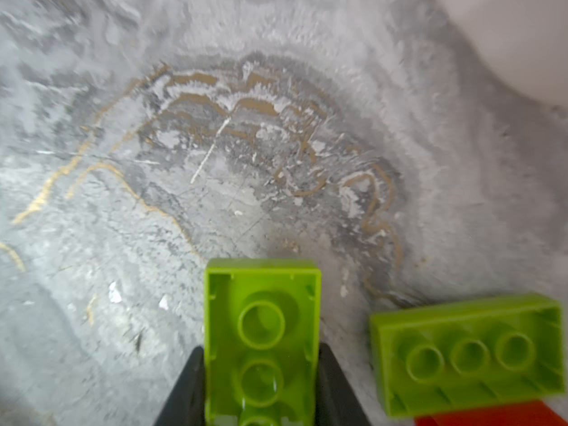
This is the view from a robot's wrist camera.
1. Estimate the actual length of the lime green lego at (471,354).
approximately 0.065 m
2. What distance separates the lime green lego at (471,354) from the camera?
approximately 0.109 m
